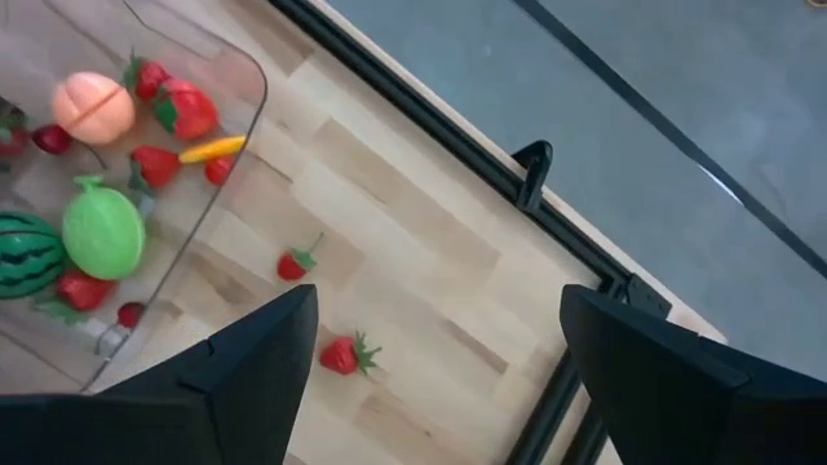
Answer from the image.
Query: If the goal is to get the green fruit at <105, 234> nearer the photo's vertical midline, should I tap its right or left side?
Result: Left
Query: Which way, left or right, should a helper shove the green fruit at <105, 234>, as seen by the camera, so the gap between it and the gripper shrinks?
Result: Right
